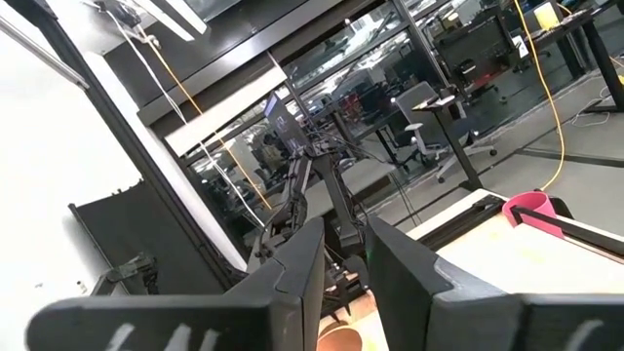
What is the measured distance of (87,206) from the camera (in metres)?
3.110

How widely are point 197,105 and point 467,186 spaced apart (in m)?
3.168

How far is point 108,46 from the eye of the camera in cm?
362.3

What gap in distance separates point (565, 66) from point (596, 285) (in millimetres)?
4647

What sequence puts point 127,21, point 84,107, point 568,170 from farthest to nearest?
point 84,107, point 127,21, point 568,170

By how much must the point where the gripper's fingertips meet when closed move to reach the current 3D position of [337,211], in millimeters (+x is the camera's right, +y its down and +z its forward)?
(42, 77, 750)

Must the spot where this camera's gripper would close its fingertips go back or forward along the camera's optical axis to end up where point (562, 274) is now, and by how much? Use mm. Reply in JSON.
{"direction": "forward", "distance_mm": 271}

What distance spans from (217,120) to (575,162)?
3569 millimetres

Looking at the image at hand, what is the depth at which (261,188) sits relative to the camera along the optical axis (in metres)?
4.095

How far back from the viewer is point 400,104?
362.6 cm

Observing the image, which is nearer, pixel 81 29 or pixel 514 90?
pixel 81 29

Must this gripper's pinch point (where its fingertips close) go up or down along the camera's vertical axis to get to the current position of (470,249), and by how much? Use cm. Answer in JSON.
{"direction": "down", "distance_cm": 16.3}

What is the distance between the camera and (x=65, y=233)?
2.879 m

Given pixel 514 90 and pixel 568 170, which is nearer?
pixel 568 170

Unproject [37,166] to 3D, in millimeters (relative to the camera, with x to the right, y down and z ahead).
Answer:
(-2653, -90, 2954)

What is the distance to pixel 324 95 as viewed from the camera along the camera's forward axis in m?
4.034

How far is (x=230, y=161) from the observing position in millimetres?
4023

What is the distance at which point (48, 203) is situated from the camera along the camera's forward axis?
2877mm

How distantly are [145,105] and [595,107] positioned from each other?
4.868 meters

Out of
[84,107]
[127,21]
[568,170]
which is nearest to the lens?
[568,170]

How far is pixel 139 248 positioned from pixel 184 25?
220.0 centimetres

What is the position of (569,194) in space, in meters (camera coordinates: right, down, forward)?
(1.787, 0.133, 2.226)

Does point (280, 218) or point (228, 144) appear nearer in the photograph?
point (280, 218)

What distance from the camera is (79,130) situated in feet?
11.313

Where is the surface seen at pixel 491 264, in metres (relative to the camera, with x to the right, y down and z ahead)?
(0.255, 0.131, 0.462)

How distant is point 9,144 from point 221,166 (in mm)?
1966

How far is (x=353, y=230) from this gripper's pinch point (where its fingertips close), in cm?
73.8
